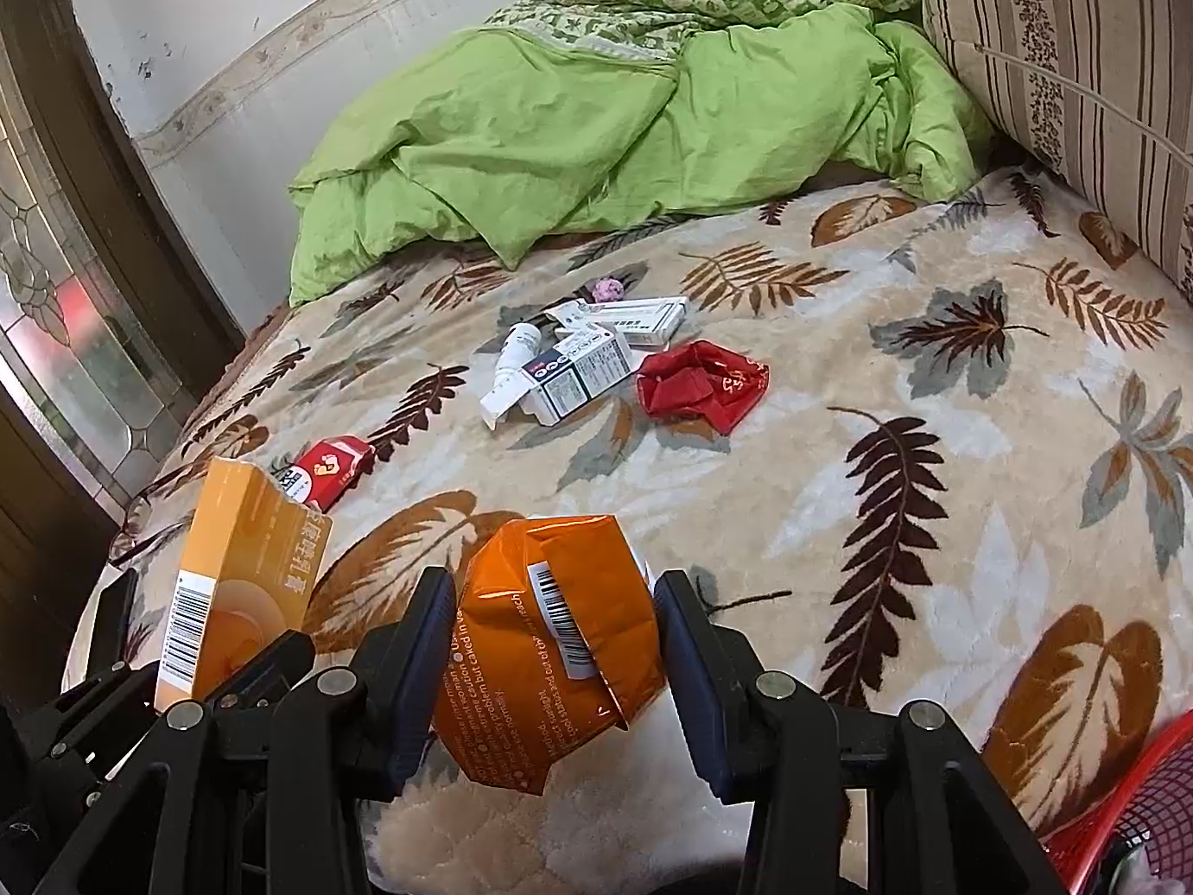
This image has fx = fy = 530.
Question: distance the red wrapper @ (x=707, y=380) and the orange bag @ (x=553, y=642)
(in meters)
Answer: 0.252 m

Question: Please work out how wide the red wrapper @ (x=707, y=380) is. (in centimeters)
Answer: 4.9 cm

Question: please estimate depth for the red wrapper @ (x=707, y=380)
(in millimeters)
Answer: 327 mm

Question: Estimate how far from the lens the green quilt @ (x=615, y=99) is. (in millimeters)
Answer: 570 mm

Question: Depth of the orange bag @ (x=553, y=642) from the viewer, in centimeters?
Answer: 11.0 cm

